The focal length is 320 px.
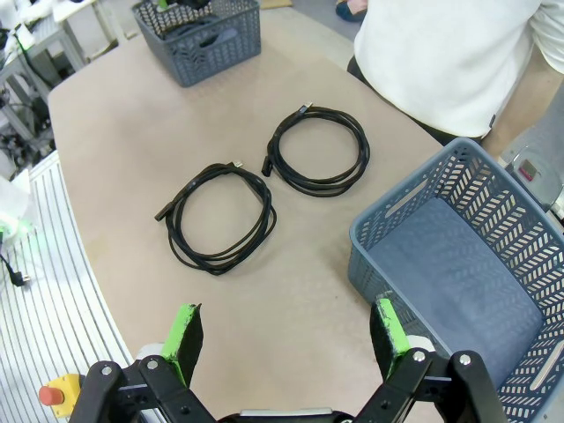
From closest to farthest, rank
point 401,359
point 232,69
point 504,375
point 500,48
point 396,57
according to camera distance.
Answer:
1. point 401,359
2. point 504,375
3. point 500,48
4. point 396,57
5. point 232,69

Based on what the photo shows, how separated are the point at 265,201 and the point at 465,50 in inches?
15.31

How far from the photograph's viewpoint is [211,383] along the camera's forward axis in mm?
360

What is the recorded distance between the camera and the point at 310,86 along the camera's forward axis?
58.9 centimetres

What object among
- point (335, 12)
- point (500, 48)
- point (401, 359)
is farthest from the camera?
point (335, 12)

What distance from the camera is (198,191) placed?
492 mm

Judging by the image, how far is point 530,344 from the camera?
33.5cm

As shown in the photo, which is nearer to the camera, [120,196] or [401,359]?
[401,359]

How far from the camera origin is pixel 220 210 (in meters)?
0.474

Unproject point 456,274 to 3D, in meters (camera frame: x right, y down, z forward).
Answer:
(0.245, 0.079, 0.399)

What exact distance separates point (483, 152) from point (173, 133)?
510 mm

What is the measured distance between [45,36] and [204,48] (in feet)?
4.797

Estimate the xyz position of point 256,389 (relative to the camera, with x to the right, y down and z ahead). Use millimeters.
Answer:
(-33, 210, 355)

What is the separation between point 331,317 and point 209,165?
30.8 centimetres

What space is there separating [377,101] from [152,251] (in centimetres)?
47.5

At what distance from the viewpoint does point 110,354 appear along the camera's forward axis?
508 millimetres

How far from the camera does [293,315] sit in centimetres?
39.6

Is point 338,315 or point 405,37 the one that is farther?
point 405,37

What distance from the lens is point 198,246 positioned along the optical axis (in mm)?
449

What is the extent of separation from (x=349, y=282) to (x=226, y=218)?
0.199 meters

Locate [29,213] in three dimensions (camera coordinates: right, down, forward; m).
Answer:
(-0.679, -0.013, 0.667)

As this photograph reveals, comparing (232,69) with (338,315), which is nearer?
(338,315)

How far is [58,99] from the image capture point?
666mm
